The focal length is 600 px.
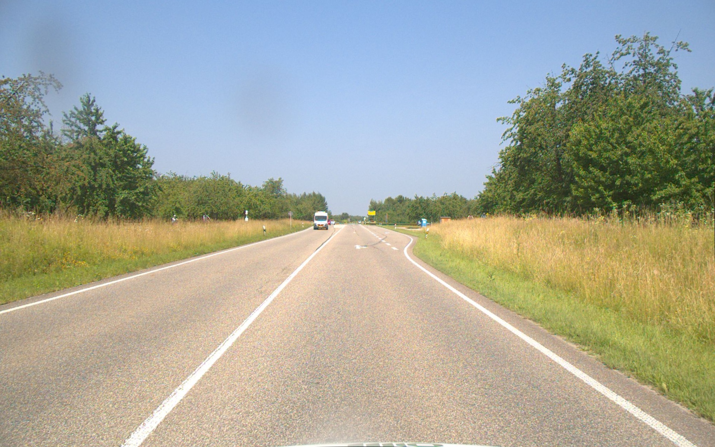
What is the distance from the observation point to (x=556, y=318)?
9.11 m

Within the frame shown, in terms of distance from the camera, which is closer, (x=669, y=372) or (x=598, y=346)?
(x=669, y=372)

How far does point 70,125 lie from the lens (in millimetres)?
41735

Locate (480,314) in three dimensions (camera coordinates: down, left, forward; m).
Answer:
(1.51, -1.98, 10.14)

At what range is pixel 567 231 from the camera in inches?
776

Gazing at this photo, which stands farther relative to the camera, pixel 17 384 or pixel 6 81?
pixel 6 81

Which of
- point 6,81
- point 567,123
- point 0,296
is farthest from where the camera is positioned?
point 567,123

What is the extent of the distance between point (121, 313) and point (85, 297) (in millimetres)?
2208

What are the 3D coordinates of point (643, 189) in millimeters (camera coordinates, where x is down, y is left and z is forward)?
(-1537, -14810, 31802)

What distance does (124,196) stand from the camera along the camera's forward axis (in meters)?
41.7

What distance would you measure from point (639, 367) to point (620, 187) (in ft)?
90.2

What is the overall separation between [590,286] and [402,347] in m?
6.91

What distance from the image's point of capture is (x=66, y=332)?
314 inches

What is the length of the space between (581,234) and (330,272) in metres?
7.75

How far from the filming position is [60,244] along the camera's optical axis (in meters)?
18.3

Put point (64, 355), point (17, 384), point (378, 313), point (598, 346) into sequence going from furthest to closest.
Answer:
1. point (378, 313)
2. point (598, 346)
3. point (64, 355)
4. point (17, 384)

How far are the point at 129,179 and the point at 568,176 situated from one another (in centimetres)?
3058

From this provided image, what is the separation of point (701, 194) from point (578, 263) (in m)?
15.3

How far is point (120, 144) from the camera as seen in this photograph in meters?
41.3

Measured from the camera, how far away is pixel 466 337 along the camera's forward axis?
799 centimetres

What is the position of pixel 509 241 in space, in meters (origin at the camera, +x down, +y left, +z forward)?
(0.81, -5.61, 23.05)

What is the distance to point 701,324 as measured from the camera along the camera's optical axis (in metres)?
8.41

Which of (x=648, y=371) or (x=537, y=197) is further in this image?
(x=537, y=197)
